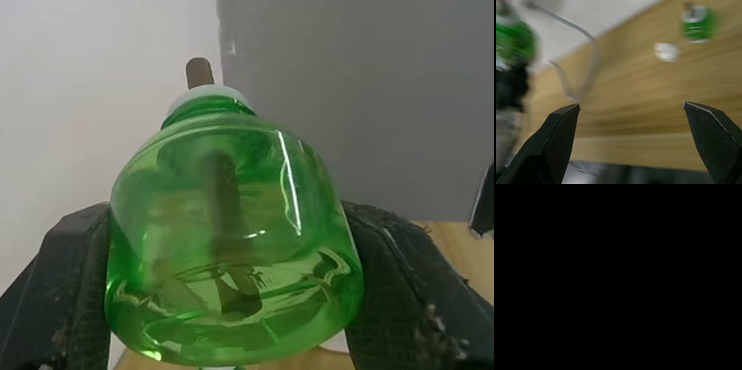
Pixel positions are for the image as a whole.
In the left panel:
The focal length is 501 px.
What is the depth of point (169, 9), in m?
0.46
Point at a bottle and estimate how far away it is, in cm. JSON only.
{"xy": [233, 244], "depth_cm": 7.5}
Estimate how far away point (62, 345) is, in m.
0.06
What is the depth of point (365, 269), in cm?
7.9
